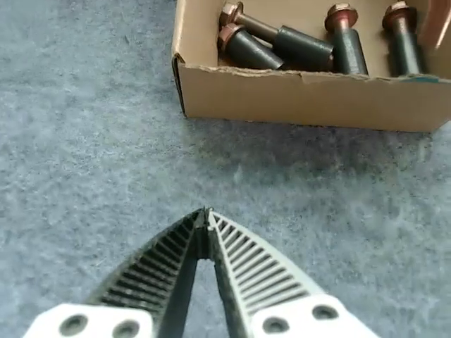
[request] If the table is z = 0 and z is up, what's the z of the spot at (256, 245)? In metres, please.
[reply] 0.057 metres
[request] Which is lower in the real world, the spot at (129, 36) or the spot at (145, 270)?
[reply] the spot at (129, 36)
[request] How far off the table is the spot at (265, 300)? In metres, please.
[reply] 0.074 metres
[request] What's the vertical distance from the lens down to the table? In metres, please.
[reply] 0.164 metres
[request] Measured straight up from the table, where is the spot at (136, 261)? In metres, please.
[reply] 0.063 metres
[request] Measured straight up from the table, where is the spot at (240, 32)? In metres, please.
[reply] 0.019 metres
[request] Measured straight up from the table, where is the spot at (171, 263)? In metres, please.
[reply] 0.061 metres
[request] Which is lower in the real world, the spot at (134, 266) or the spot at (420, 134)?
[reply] the spot at (420, 134)
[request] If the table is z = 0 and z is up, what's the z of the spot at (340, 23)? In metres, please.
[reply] 0.017 metres
